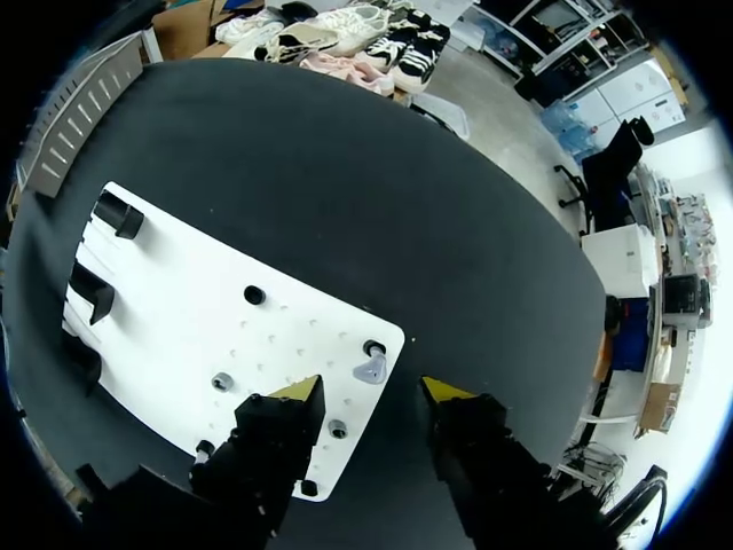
<question>Check whether the earbud at (370, 370) lies at a greater depth than pixel (511, 347).
Options: Yes | No</question>
<answer>No</answer>
<question>Check whether pixel (375, 97) lies at a greater depth than pixel (238, 325).
Options: Yes | No</question>
<answer>Yes</answer>
<question>Check whether pixel (359, 100) lies at a greater depth than pixel (522, 132).
Options: No | Yes</question>
<answer>No</answer>
<question>Check whether pixel (418, 84) lies at a greater depth than pixel (371, 164).
Options: No | Yes</question>
<answer>Yes</answer>
